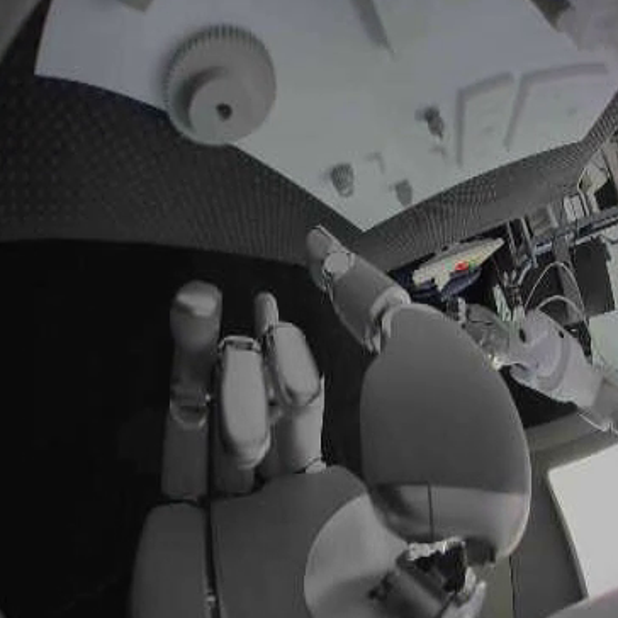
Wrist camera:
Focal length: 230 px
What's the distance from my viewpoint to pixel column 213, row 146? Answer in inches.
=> about 5.6 in
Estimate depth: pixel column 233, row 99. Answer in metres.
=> about 0.099 m
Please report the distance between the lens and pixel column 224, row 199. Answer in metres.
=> about 0.200 m
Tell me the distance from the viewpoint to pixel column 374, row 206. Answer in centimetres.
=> about 29.1 cm
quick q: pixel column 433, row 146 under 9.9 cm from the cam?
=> no
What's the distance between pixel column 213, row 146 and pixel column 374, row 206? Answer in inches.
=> about 8.5 in
